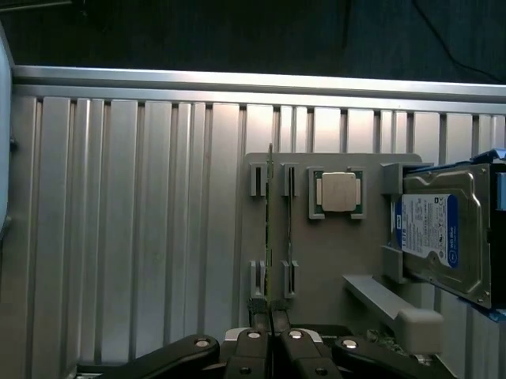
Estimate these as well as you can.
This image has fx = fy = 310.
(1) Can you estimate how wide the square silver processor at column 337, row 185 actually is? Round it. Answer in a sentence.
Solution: Width-wise, the square silver processor at column 337, row 185 comes in at 4 cm.
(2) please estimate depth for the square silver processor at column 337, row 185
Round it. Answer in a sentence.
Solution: Measured from the camera, the square silver processor at column 337, row 185 is 34 cm away.
